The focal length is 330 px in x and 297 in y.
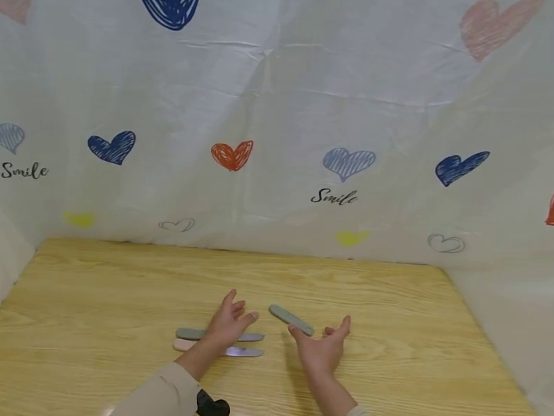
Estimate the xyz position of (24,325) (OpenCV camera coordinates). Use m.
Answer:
(-0.483, 0.253, 0.548)

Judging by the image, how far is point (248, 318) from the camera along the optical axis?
1.952ft

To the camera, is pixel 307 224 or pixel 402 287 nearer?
pixel 307 224

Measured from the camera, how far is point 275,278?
781 mm

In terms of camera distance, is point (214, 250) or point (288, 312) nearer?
point (288, 312)

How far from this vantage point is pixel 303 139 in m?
0.559

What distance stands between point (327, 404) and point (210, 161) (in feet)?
1.510

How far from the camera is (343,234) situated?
0.788m

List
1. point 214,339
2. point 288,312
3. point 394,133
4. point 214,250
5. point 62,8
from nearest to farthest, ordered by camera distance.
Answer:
point 62,8 < point 214,339 < point 394,133 < point 288,312 < point 214,250

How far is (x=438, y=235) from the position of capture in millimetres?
862

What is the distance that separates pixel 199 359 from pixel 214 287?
0.792ft

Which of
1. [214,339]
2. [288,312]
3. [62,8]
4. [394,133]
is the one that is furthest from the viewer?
[288,312]

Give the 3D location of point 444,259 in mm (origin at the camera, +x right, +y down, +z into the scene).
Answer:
(415, 147, 920)

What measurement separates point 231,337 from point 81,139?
46.5 centimetres

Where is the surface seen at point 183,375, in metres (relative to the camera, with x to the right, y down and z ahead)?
(-0.128, 0.257, 0.431)

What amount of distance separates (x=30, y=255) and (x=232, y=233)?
0.480m

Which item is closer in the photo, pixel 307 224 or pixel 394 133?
pixel 394 133

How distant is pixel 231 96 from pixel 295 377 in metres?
0.548

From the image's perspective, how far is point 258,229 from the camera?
75.2 cm

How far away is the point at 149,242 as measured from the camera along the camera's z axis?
0.783 metres

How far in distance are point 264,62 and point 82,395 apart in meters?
0.630

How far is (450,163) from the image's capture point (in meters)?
0.659

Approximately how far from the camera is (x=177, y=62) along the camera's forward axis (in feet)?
1.466
